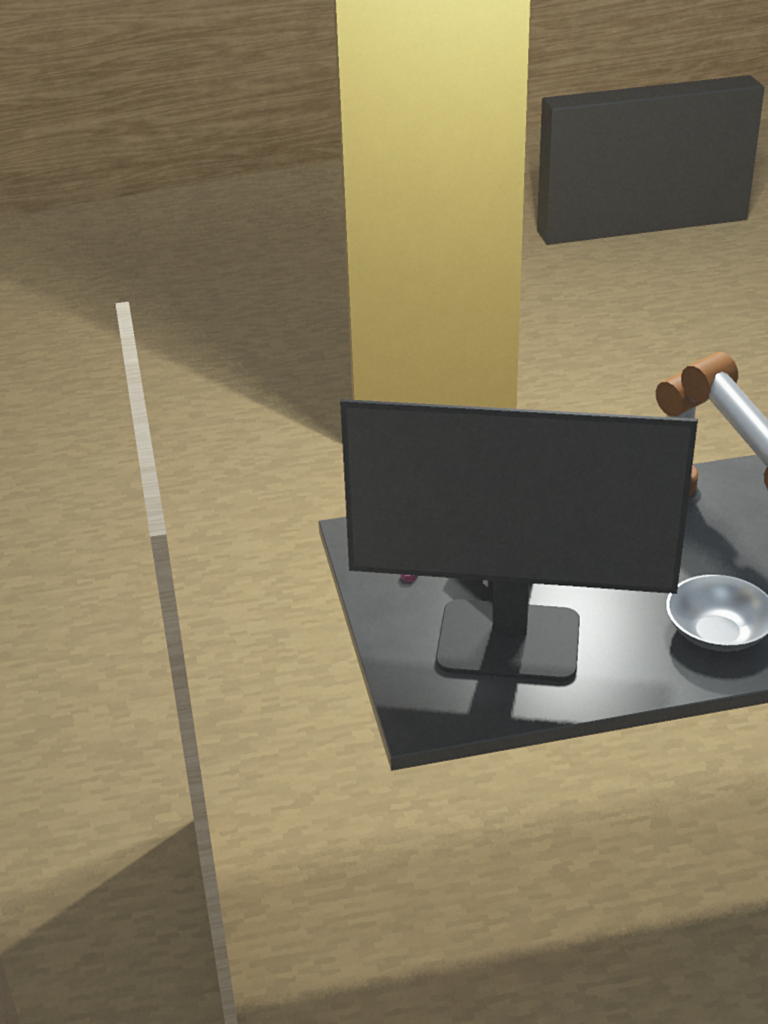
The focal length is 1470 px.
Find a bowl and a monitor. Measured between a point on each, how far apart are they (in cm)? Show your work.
Bowl: at (719, 612), depth ~ 236.6 cm
Monitor: at (515, 516), depth ~ 217.6 cm
Gap in the image plane ~ 38.0 cm
Depth gap = 236.6 - 217.6 = 19.0 cm
Total distance = sqrt(gap in the image plane**2 + depth gap**2) = sqrt(38.0**2 + 19.0**2) = 42.5 cm
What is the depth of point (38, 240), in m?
5.159
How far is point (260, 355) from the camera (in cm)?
448.0
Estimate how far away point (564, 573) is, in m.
2.227
